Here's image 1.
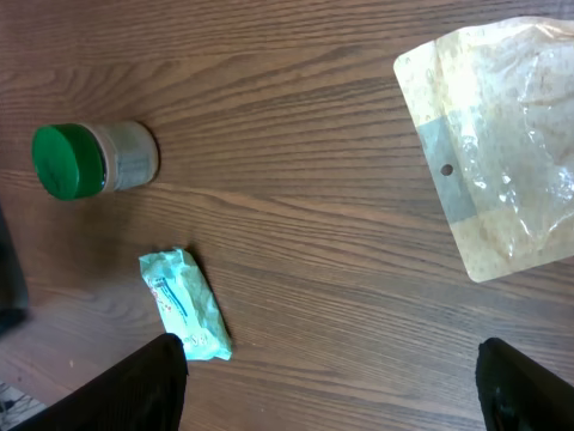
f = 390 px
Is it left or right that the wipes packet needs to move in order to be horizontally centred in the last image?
right
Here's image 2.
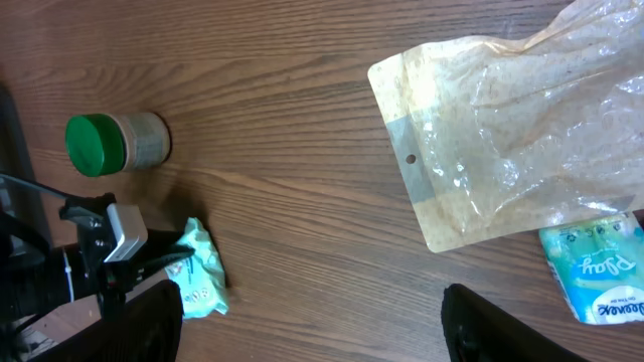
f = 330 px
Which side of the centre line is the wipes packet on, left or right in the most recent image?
right
